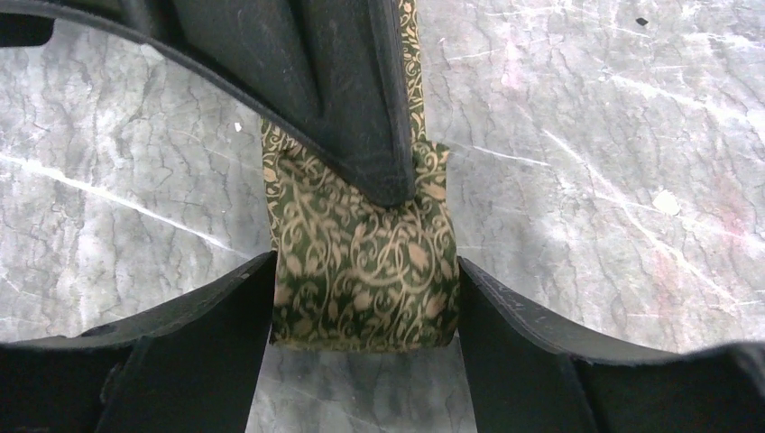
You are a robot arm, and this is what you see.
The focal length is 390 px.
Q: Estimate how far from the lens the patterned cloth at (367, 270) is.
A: Around 118mm.
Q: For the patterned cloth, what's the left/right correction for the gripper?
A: Roughly 2mm to the right.
